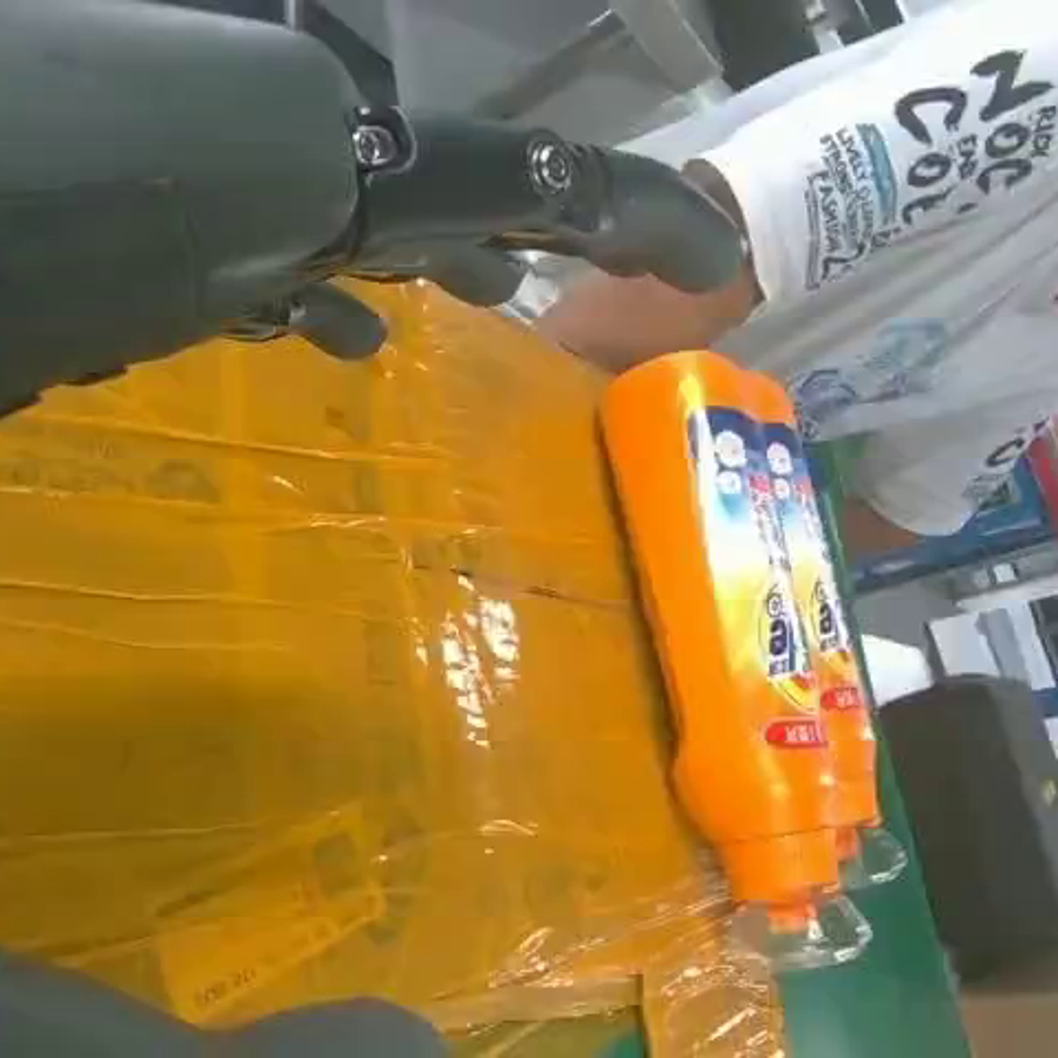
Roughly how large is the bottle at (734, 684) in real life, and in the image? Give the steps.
Actual span: about 29.6 cm
Edges: (665, 357), (795, 967)
Span in pixels = sqrt((795 - 665)^2 + (967 - 357)^2) = 624 px
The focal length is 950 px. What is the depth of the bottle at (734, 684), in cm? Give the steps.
Depth = focal length * actual span / span in pixels = 950 * 29.6 / 624 = 45.1 cm
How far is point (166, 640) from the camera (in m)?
0.255
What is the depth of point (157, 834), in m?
0.235
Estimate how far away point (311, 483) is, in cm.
32.0
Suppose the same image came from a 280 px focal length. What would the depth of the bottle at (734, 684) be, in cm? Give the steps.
Depth = focal length * actual span / span in pixels = 280 * 29.6 / 624 = 13.3 cm
